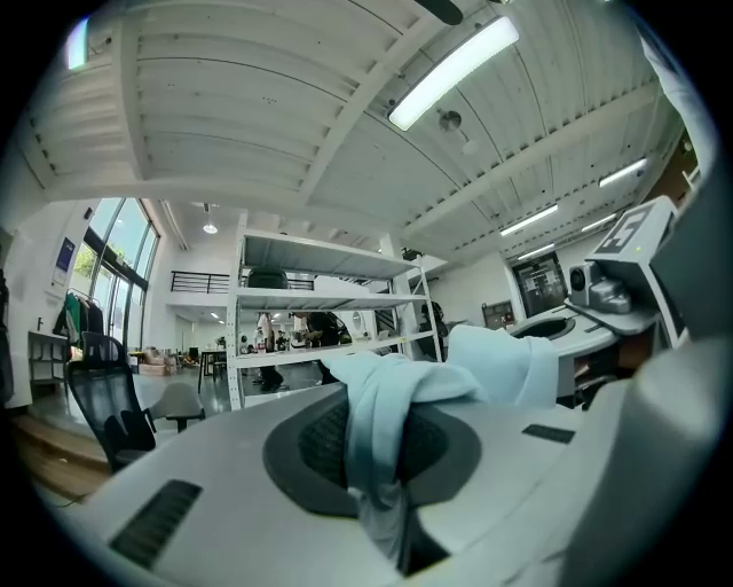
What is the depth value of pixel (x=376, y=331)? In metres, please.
approximately 4.35 metres

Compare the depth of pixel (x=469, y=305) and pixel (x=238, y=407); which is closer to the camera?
pixel (x=238, y=407)

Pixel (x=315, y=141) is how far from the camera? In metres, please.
approximately 1.34 metres

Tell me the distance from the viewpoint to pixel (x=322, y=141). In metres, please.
approximately 1.36 metres

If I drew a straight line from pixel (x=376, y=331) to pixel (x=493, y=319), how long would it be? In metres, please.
approximately 3.56 metres

